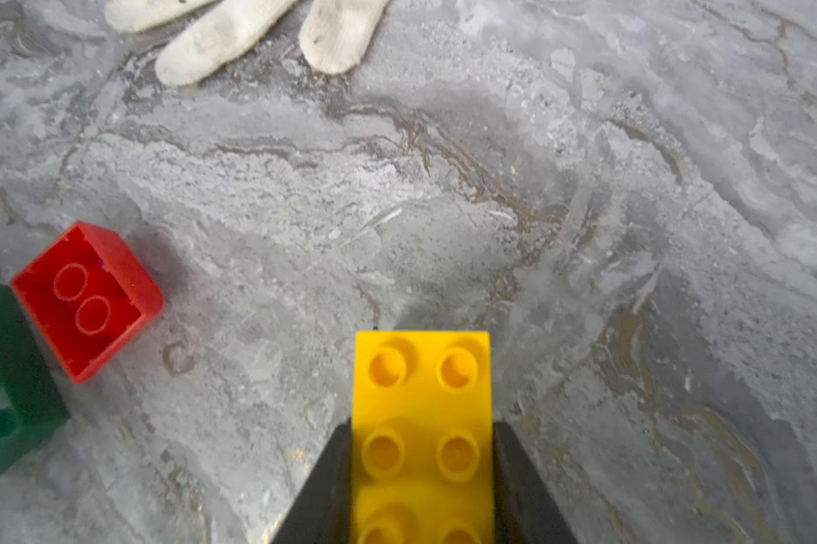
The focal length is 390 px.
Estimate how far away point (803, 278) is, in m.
0.150
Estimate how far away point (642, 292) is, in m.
0.150
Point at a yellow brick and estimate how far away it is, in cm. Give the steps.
Pixel: (421, 473)
Edge pixels: (353, 456), (491, 456)
Size in pixels = 491 - 353 = 138 px
Actual size ≈ 3.0 cm
Depth = focal length * actual size / size in pixels = 390 * 3.0 / 138 = 8.5 cm
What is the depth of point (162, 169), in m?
0.164
